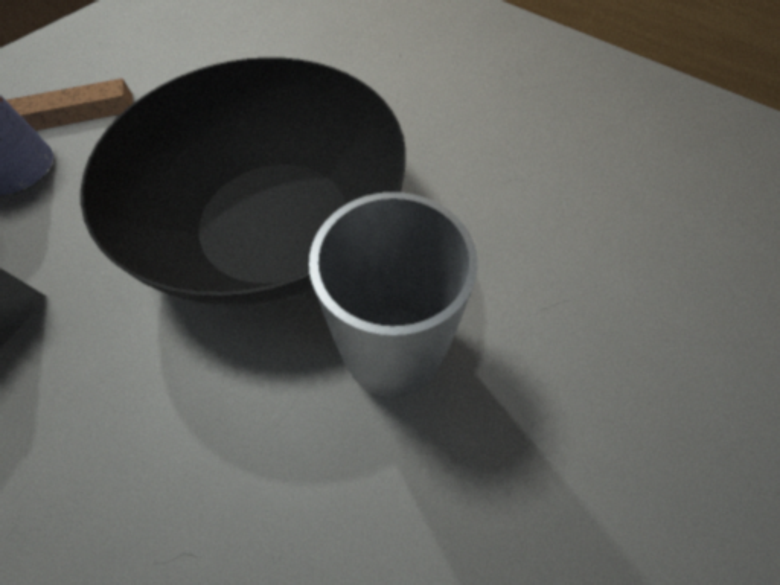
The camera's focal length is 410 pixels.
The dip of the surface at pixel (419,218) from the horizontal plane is 90°.
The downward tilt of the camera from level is 62°.
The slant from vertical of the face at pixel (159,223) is 43°.
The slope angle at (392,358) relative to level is 90°.
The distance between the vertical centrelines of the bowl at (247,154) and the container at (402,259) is 15.8 centimeters.
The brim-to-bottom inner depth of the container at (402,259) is 12.5 centimeters.
